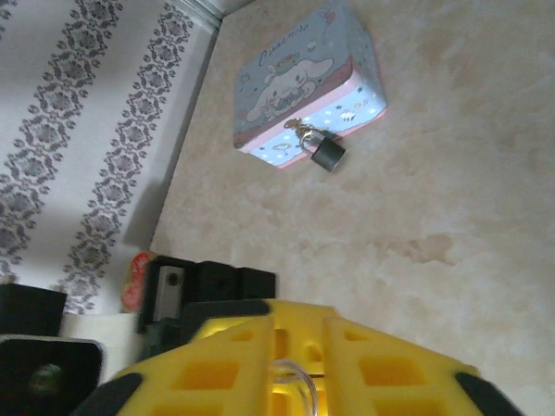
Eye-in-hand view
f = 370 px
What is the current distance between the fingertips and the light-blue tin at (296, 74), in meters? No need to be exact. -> 0.35 meters.
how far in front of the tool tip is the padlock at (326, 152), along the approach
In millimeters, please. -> 321 millimeters.
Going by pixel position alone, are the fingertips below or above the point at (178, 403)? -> Above.
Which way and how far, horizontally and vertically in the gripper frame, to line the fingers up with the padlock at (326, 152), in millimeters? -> 34 millimeters to the right, 60 millimeters down.
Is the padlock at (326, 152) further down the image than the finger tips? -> No.
